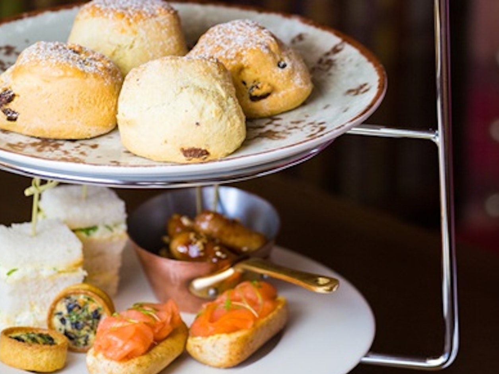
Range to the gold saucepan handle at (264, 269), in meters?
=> Its depth is about 0.858 meters.
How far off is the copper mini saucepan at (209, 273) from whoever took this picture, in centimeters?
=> It's about 87.8 centimeters away.
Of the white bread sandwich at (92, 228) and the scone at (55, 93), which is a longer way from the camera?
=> It would be the white bread sandwich.
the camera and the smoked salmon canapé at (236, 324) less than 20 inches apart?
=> Nope
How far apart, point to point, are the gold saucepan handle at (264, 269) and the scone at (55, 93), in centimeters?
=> Roughly 16.2 centimeters in a straight line.
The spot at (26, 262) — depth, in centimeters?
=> Maybe 85.8 centimeters.
